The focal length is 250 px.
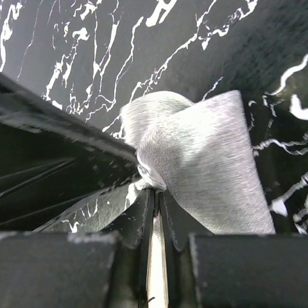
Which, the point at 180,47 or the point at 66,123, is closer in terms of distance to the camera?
the point at 66,123

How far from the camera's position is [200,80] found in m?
0.151

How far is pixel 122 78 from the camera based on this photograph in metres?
0.192

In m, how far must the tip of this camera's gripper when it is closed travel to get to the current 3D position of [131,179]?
0.029

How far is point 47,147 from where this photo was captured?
0.091 meters

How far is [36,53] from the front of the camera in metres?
0.268

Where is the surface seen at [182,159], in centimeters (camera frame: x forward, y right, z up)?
(13.4, 1.5, -0.3)

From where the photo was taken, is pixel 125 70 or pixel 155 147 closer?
pixel 155 147

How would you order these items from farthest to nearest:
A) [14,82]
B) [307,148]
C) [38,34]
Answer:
1. [38,34]
2. [307,148]
3. [14,82]

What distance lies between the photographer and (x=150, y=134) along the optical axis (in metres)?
0.134

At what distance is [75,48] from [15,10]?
129 mm

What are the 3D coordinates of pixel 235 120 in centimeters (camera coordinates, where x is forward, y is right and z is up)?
(12.7, 4.1, 1.7)

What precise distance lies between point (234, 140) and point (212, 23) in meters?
0.069

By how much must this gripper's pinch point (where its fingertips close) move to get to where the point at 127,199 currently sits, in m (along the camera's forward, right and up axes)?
(0.056, -0.023, -0.016)

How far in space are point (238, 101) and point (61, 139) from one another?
8.8 cm

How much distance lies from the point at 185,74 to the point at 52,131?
97 mm

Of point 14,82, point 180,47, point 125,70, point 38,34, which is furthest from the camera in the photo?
point 38,34

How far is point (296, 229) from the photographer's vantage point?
125 mm

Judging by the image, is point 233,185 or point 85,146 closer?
point 85,146

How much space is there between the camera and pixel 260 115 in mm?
131

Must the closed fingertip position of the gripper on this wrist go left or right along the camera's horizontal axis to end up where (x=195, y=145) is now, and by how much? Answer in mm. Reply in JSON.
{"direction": "right", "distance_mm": 20}

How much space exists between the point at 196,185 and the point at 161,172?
19mm

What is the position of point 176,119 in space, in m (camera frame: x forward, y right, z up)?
(0.131, 0.012, 0.018)

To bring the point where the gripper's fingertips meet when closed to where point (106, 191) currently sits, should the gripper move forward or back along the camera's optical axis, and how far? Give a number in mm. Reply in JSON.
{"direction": "back", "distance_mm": 30}

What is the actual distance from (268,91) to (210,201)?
0.211 feet

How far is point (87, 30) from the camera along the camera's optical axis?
212 millimetres

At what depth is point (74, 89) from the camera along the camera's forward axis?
0.233 metres
